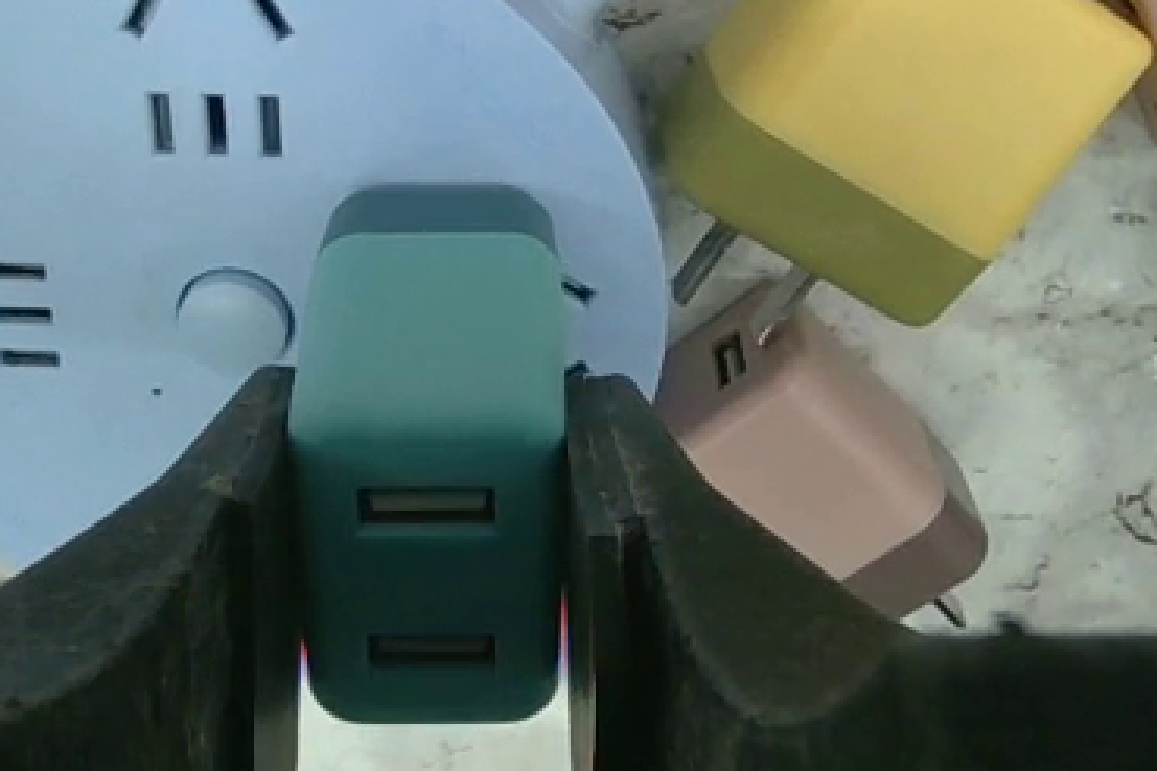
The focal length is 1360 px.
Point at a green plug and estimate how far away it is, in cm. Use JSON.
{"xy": [427, 355], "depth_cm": 12.8}
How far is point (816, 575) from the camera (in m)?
0.089
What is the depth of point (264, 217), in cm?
15.9
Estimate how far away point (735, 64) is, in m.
0.159
